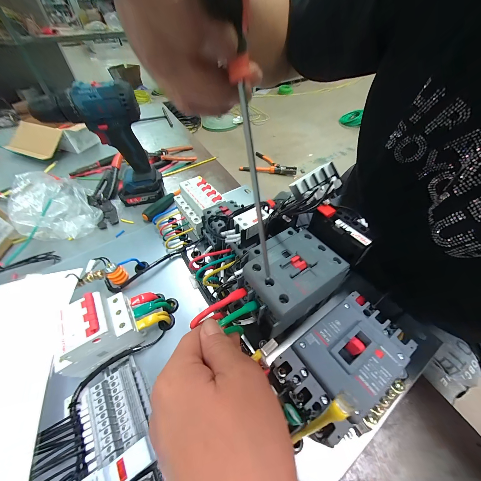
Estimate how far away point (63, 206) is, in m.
0.373
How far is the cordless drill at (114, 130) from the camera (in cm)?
39.7
